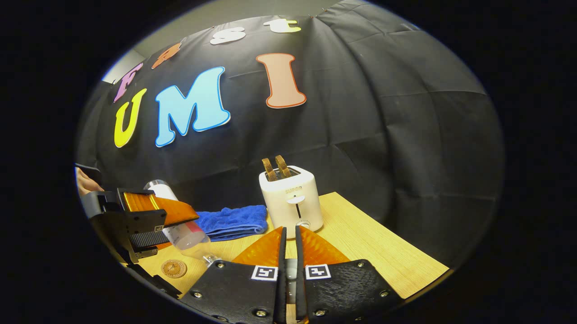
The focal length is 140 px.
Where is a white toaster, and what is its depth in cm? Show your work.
Pixel: (289, 192)
Edge pixels: (267, 208), (317, 193)
Size in pixels = sqrt((317 - 267)**2 + (208 - 193)**2) = 52 px
True size ~ 11.7 cm
Depth = focal length * true size / size in pixels = 140 * 11.7 / 52 = 31.5 cm
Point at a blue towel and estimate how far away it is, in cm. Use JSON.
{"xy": [229, 224], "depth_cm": 38.2}
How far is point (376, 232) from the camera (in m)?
0.249
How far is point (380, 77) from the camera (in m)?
0.357
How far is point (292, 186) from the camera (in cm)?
29.1
